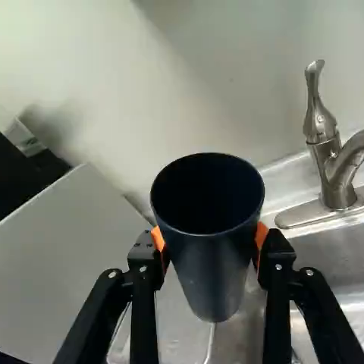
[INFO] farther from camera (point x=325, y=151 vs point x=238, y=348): point x=238, y=348
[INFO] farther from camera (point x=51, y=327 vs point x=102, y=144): point x=102, y=144
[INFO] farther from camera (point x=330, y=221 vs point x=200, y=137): point x=200, y=137
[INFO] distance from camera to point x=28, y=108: 53 centimetres
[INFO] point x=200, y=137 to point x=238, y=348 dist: 45 centimetres
